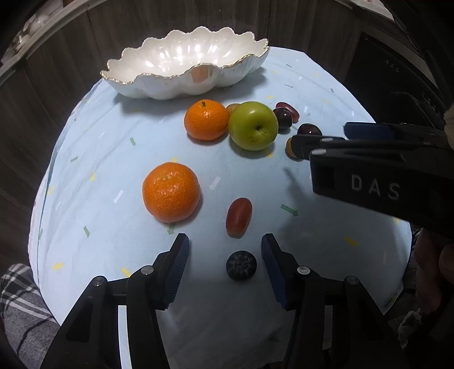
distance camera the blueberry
0.109 metres
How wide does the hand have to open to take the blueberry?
0.022 metres
